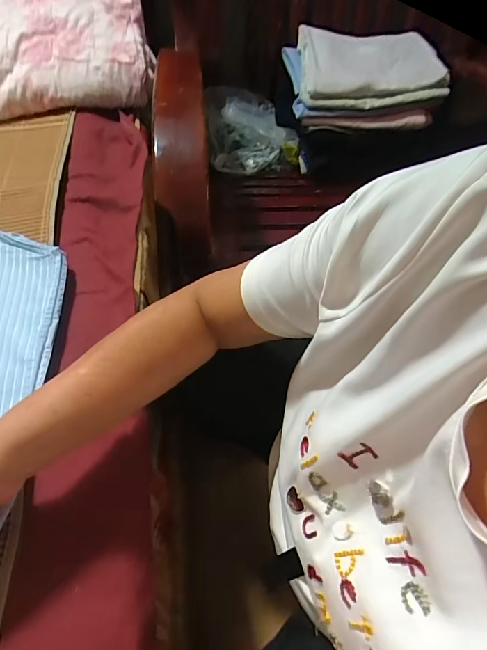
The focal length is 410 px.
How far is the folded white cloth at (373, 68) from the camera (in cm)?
82.7
